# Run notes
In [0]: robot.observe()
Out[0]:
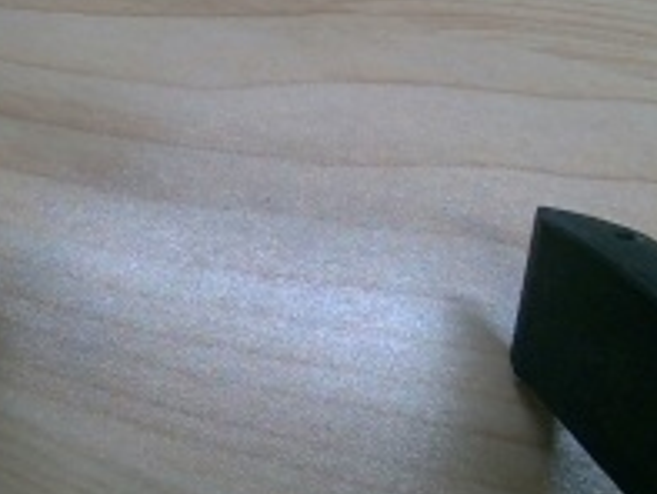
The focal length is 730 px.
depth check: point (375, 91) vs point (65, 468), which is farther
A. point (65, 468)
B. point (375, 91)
B.
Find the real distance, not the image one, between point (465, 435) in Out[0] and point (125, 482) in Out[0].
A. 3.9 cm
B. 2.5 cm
A.
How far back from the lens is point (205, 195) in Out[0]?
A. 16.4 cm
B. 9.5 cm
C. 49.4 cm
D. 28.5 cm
B.
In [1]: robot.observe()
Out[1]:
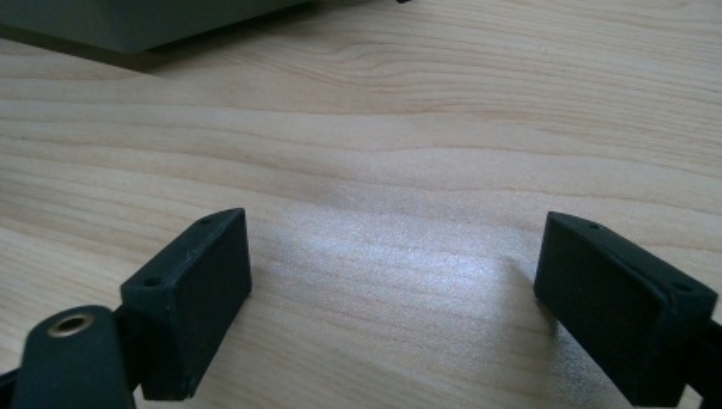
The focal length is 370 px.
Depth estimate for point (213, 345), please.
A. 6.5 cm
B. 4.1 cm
A.
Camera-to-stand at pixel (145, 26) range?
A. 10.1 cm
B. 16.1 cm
A.
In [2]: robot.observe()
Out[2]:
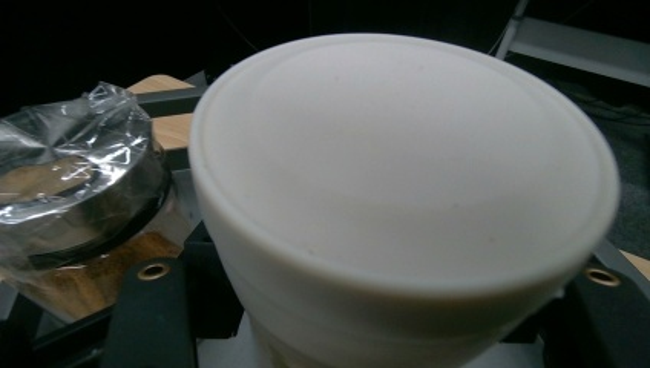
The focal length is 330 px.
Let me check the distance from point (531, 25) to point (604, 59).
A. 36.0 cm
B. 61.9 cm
A.
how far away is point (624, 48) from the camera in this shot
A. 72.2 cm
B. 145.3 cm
B.
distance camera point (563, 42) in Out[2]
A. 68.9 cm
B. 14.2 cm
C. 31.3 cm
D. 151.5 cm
D.
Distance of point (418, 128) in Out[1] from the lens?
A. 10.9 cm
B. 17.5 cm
A.
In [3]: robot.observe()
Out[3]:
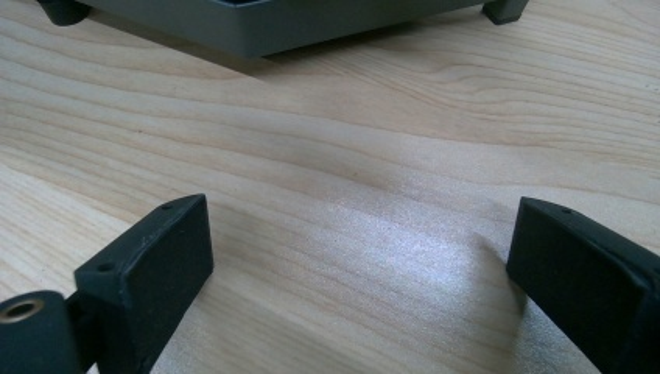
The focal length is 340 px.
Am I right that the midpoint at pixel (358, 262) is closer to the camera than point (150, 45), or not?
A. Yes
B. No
A.
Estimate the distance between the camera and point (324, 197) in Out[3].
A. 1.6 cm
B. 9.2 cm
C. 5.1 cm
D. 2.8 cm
B.
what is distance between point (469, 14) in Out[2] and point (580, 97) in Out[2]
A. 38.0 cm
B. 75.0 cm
B.
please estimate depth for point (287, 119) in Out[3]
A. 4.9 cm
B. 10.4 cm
B.
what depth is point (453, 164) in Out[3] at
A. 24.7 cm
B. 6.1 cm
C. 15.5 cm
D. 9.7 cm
D.
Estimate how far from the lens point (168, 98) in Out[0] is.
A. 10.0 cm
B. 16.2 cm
A.
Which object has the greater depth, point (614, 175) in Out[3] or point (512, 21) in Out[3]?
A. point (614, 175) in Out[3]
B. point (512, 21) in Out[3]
B.
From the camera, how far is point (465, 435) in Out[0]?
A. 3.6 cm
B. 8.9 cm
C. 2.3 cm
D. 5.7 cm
B.
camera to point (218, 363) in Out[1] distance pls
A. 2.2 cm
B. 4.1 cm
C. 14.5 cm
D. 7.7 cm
D.
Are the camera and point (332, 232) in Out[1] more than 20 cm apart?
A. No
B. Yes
A.
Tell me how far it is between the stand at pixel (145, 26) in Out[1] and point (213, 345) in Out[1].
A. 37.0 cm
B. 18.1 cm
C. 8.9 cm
C.
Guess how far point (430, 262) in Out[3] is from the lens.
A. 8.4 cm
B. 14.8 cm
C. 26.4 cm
A.
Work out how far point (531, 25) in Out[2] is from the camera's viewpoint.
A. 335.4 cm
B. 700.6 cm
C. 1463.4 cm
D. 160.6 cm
D.
